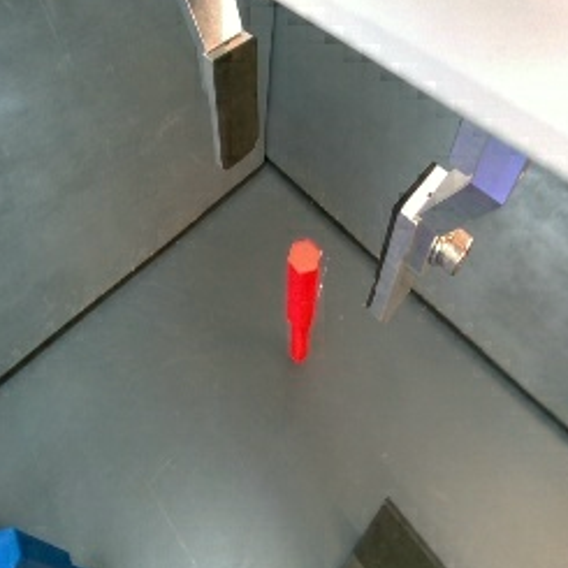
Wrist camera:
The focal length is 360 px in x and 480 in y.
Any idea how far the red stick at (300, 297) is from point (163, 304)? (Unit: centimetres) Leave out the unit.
15.8

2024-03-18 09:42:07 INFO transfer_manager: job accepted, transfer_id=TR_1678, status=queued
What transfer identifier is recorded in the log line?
TR_1678

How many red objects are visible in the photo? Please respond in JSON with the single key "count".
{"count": 1}

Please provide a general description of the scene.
The view looks down into the corner of a gray enclosure, where a slender red object is positioned near the center. Metal gripper fingers with dark pads extend into the view from above, and part of a blue object is visible at the lower left. A pale surface covers the upper right corner.

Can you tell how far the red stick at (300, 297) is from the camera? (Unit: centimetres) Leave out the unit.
25.5

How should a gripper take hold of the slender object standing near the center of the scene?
Gently, by its opposite sides

